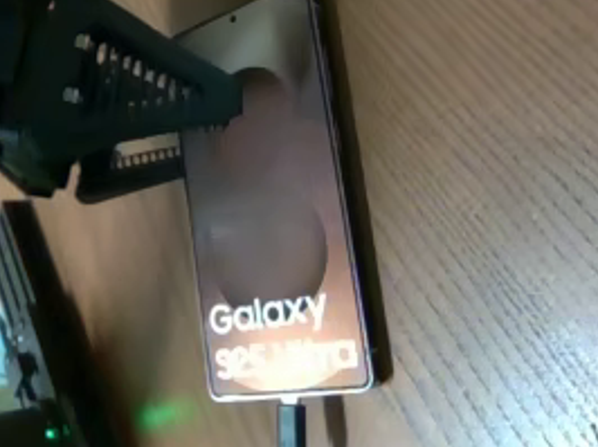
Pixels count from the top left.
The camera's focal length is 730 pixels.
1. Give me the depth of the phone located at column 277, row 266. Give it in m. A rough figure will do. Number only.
0.29
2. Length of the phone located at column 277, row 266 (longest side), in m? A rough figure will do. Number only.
0.16
